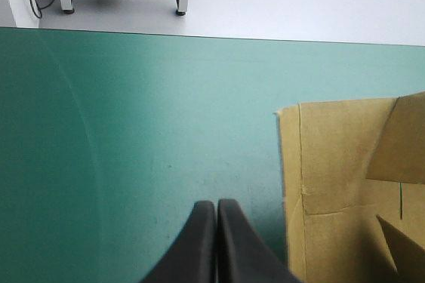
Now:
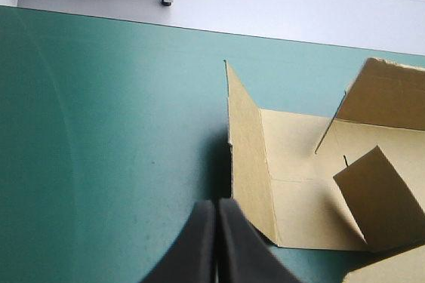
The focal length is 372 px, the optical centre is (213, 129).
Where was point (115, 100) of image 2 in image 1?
[133, 109]
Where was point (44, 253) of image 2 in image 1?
[73, 254]
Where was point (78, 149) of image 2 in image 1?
[100, 156]
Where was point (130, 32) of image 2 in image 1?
[145, 44]
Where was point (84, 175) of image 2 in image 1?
[106, 180]
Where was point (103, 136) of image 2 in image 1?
[122, 143]
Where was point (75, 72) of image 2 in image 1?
[94, 85]
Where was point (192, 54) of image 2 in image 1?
[204, 62]
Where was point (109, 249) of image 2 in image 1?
[132, 248]
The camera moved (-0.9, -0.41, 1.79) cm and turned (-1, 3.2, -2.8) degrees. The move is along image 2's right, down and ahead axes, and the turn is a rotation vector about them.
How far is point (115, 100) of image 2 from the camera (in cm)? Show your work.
Match in image 1: (133, 109)
Lens distortion: small
Without the rotation = (133, 109) rotated by (1, -3.2, 2.8) degrees = (112, 98)
Disparity in x = 112 - 115 = -3 px, too small to triangulate
Depth ≈ 45.1 cm
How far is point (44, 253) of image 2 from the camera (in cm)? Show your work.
Match in image 1: (73, 254)
Lens distortion: small
Without the rotation = (73, 254) rotated by (1, -3.2, 2.8) degrees = (44, 242)
Disparity in y = 242 - 253 = -11 px
Pixels from centre = 242 - 129 = 113 px
Depth = (focal length · move down - pixels from centre · move ahead) / disparity = (372 · (-0.41) - 113 · 1.79) / (-11) = (-152.52 - 202.27) / (-11) = -354.79 / (-11) = 32.3 cm
